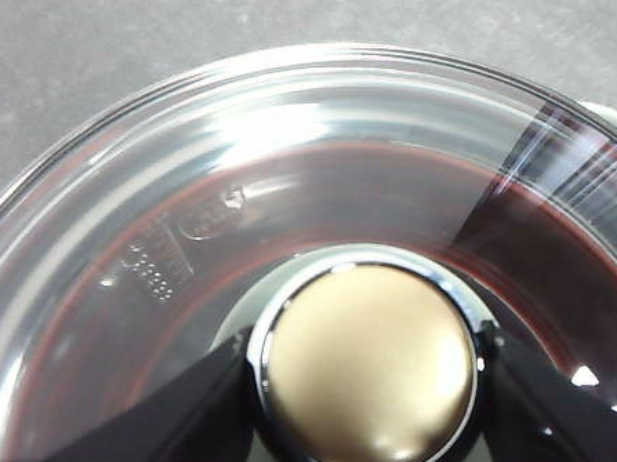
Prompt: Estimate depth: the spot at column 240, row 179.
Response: About 18.3 centimetres from the camera.

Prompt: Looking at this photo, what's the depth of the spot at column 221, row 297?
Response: Somewhere near 18.2 centimetres.

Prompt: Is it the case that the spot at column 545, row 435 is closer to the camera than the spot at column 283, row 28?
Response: Yes

